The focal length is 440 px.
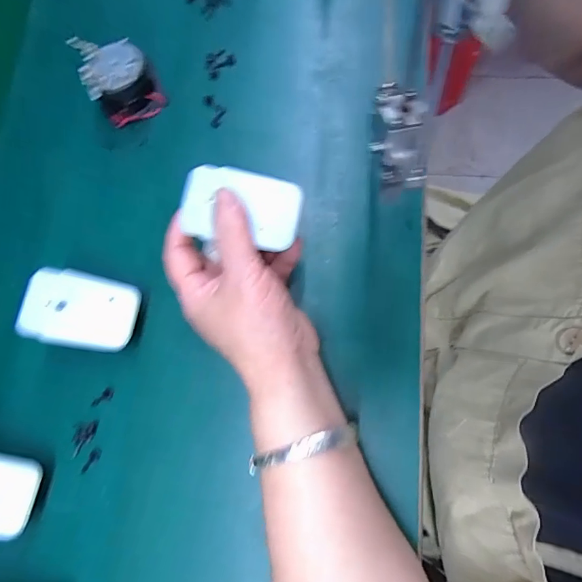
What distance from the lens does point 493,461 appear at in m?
0.21

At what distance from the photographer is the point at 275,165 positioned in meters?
0.35

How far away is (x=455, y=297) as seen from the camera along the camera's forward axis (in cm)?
30.7

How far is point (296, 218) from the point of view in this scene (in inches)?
10.41

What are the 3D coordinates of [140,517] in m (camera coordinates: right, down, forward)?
(-0.102, 0.154, 0.302)

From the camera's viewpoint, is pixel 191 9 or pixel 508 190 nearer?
pixel 508 190

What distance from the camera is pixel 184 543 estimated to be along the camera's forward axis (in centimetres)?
30.4

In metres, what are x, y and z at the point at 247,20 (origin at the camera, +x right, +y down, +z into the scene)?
(-0.038, -0.237, 0.389)

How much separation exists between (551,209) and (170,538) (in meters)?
0.32

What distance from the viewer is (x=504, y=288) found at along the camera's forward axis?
268 millimetres

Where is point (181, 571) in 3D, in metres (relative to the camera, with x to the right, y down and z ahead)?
(-0.074, 0.189, 0.299)

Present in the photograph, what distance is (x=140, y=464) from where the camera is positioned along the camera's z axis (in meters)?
0.31

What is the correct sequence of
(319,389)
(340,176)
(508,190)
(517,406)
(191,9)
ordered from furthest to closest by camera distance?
(191,9) > (340,176) > (508,190) > (319,389) > (517,406)

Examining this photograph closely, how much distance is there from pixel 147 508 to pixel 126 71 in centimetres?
31.8

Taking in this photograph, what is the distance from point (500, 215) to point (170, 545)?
30.7 centimetres

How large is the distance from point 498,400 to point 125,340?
231mm

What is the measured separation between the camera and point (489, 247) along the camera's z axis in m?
0.28

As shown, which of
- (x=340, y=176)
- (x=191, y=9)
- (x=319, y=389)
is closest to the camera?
(x=319, y=389)

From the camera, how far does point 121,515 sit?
30.0 centimetres

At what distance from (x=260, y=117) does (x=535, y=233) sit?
228mm

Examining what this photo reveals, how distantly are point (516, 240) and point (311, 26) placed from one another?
0.26m

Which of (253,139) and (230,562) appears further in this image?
(253,139)

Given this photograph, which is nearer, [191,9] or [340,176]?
[340,176]
